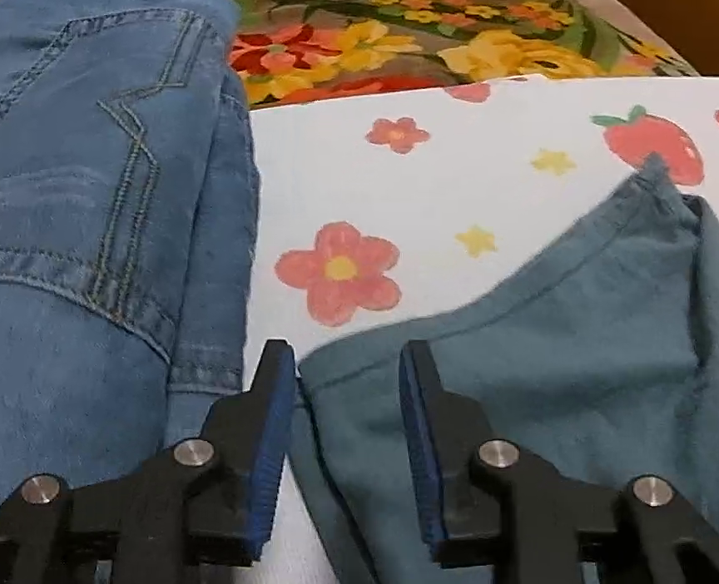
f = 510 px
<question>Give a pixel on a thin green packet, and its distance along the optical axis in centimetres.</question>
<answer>This image doesn't seem to have a thin green packet in it.</answer>
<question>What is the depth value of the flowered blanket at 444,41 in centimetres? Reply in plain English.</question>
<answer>The flowered blanket at 444,41 sits about 90.0 centimeters away.</answer>
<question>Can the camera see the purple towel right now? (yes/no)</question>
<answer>No</answer>
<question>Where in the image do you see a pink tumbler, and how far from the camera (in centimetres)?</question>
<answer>I don't see any pink tumbler in this image.</answer>
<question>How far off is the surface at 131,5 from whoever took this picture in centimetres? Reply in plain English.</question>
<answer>Roughly 18.6 centimeters from the viewpoint.</answer>
